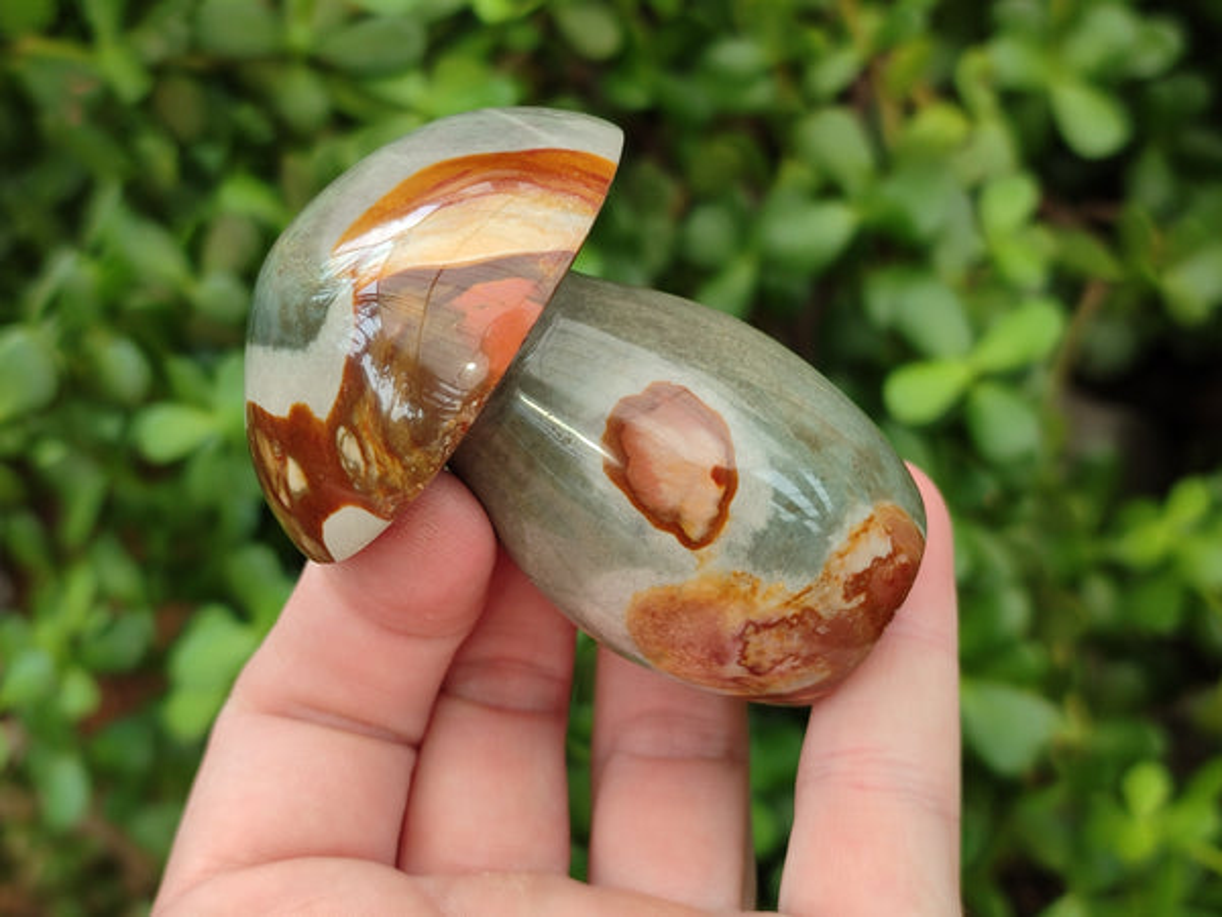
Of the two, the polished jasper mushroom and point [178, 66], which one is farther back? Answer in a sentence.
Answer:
Of the pair the polished jasper mushroom and point [178, 66], the one farther out is point [178, 66].
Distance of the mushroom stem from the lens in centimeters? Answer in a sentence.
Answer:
In camera coordinates, the mushroom stem has a depth of 17.8 centimeters.
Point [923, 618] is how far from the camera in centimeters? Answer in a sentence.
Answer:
In this image, the depth of point [923, 618] is roughly 19.3 centimeters.
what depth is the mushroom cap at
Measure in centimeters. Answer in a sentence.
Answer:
Looking through the camera, the mushroom cap is about 16.8 centimeters away.
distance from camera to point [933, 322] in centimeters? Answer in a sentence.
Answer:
The camera sees point [933, 322] at a depth of 21.2 centimeters.
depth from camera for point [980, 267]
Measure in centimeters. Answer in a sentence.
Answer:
Measured from the camera, point [980, 267] is 22.7 centimeters away.
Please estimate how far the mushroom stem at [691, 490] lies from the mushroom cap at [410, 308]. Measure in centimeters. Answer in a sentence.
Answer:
A string stretched from the mushroom stem at [691, 490] to the mushroom cap at [410, 308] would measure 3.4 centimeters.
